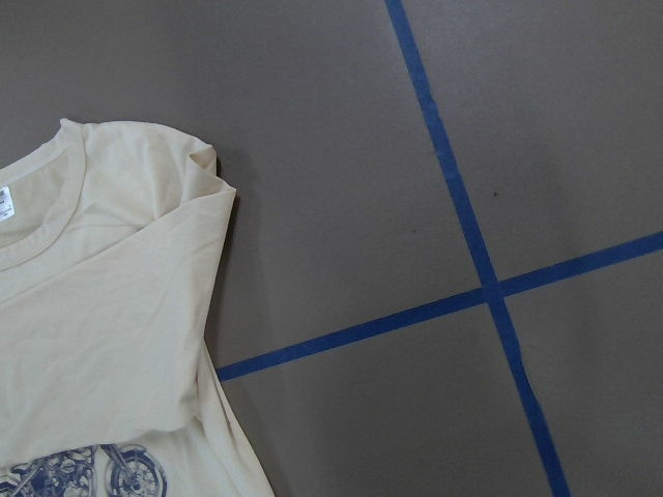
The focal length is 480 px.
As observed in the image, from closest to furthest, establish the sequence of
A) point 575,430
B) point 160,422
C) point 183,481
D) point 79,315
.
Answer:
point 575,430 < point 160,422 < point 183,481 < point 79,315

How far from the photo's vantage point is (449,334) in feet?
0.994

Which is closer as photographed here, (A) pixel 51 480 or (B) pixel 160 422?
(B) pixel 160 422

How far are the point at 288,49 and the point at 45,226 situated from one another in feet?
0.779

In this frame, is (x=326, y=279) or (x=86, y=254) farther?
(x=86, y=254)

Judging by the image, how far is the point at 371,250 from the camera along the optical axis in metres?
0.317

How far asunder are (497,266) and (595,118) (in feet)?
0.346

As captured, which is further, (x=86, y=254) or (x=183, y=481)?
(x=86, y=254)

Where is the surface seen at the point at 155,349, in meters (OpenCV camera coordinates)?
(-0.123, 0.071, 0.333)

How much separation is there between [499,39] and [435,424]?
9.69 inches

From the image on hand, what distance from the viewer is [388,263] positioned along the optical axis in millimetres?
314

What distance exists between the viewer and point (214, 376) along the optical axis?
1.100 feet

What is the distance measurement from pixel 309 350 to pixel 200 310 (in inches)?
3.07

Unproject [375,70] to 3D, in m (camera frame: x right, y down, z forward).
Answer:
(0.029, -0.118, 0.321)

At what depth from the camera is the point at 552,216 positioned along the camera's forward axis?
0.291 meters

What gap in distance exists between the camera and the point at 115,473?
14.08 inches

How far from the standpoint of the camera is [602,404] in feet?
0.918

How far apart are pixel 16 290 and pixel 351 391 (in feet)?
0.931

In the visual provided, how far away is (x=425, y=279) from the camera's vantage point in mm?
308

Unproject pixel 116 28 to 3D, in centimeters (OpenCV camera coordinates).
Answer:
(-16.9, -17.1, 37.4)

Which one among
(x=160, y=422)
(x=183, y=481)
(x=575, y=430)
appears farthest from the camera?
(x=183, y=481)

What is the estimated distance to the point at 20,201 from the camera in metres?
0.389

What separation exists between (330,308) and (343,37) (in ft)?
0.606
